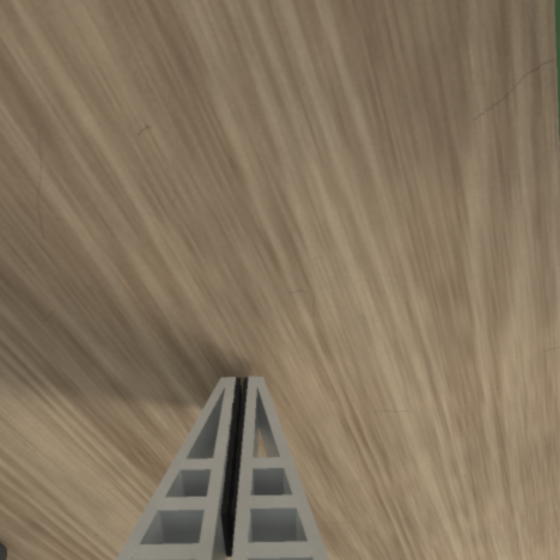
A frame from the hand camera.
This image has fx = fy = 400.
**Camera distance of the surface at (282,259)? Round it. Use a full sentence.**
Measured from the camera, the surface at (282,259) is 10 cm away.

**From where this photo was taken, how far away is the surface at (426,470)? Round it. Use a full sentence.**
The surface at (426,470) lies at roughly 15 cm from the camera.

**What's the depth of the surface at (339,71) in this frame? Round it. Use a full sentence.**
By my estimate, the surface at (339,71) is 8 cm from the camera.

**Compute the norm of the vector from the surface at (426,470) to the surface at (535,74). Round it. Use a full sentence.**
Measured in 3D, the distance from the surface at (426,470) to the surface at (535,74) is 13 cm.

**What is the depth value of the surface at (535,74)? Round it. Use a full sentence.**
The range from the camera to the surface at (535,74) is 9 cm.

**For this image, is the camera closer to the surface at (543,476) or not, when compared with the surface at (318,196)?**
no

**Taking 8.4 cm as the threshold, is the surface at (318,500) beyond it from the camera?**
yes

